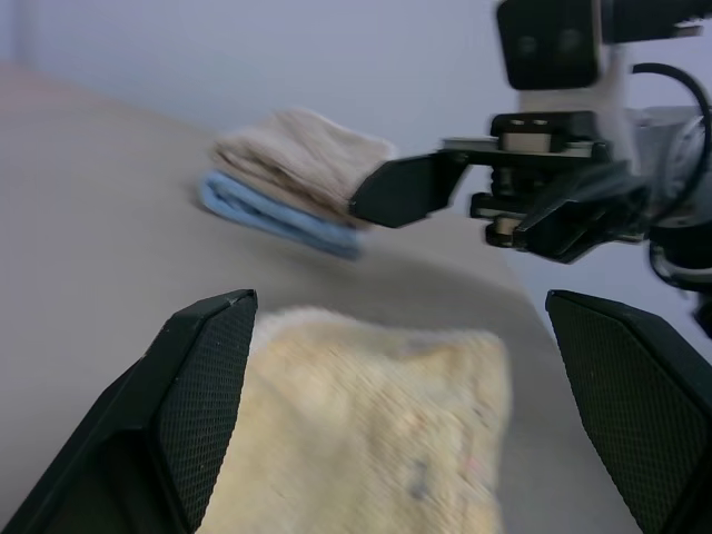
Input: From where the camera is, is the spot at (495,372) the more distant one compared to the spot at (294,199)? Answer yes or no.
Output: No.
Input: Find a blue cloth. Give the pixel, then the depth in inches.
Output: (272,215), 14.6 inches
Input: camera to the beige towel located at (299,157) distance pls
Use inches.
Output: 14.2 inches.
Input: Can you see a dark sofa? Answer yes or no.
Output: No.
